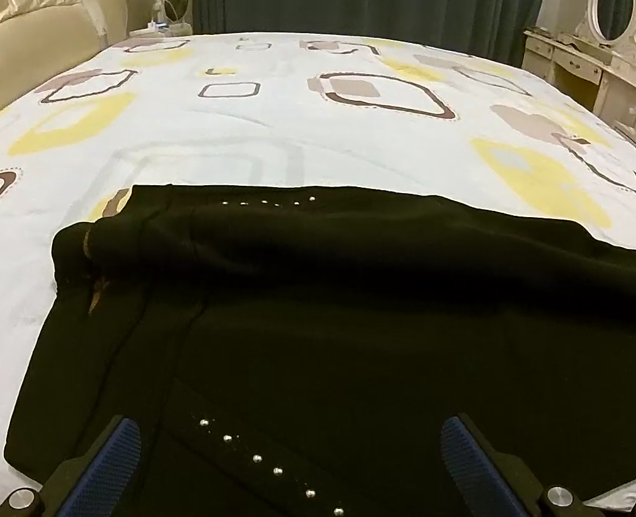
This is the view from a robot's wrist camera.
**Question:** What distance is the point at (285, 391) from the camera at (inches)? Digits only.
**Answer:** 7.5

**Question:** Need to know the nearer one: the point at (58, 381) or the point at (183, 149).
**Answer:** point at (58, 381)

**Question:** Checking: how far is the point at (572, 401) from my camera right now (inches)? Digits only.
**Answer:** 7.7

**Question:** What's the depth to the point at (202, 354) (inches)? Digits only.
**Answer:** 8.0

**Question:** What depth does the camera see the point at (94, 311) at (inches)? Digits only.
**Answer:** 8.9

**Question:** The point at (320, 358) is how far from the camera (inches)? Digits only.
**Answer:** 8.2

